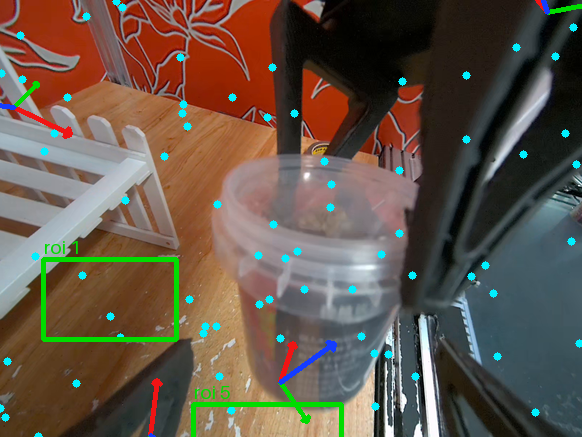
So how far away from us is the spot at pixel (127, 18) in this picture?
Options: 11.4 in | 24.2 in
24.2 in
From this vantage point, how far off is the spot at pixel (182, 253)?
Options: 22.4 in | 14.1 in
14.1 in
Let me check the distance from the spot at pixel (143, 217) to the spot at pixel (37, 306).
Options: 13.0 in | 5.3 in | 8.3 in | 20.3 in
5.3 in
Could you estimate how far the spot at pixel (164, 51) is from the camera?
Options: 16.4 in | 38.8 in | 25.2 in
25.2 in
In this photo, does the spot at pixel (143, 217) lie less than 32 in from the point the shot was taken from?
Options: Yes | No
Yes
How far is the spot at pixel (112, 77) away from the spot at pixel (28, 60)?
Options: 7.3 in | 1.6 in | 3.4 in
7.3 in
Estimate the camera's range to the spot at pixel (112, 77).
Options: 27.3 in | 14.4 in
27.3 in
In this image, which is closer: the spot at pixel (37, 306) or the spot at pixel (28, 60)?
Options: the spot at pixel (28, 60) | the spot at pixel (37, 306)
the spot at pixel (37, 306)
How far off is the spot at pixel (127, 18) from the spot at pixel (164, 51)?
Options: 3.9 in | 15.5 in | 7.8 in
3.9 in
